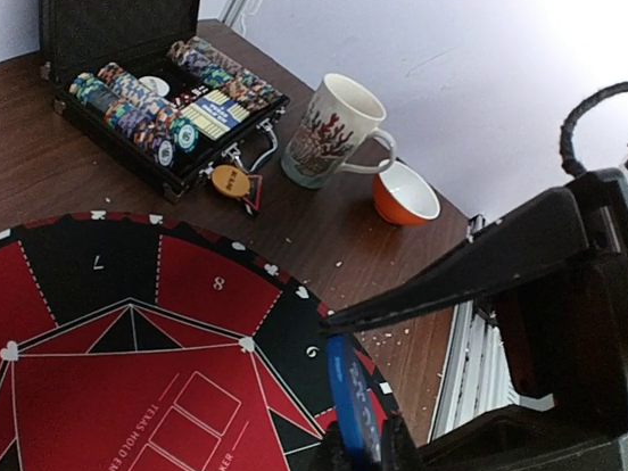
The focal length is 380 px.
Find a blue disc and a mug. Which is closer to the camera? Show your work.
Blue disc: at (355, 410), depth ≈ 8.6 cm
Mug: at (345, 115), depth ≈ 43.2 cm
Compare the depths: 8.6 < 43.2
Closer to the camera: blue disc
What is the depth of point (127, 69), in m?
0.401
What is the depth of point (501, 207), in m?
0.799
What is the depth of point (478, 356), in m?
0.510
